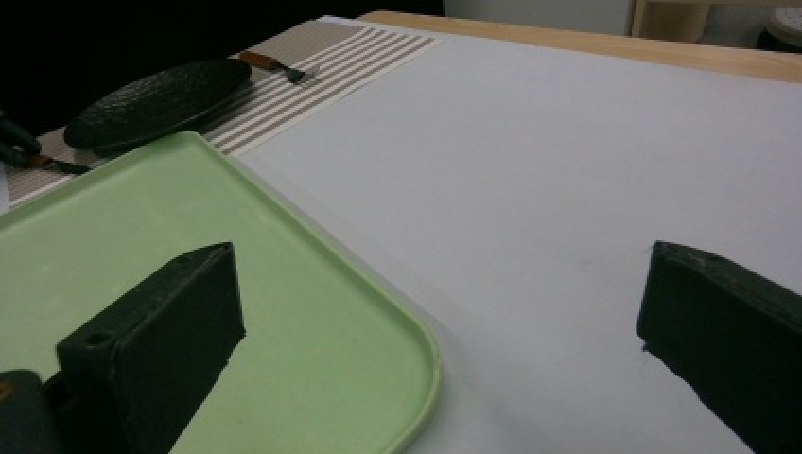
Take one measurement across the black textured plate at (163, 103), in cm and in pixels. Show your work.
Actual size: about 20.2 cm
Edge pixels: (64, 139), (250, 73)
Size in the image = sqrt((250 - 64)^2 + (139 - 73)^2) = 197 px
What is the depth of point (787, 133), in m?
0.25
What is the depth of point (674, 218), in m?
0.21
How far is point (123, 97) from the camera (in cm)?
49.2
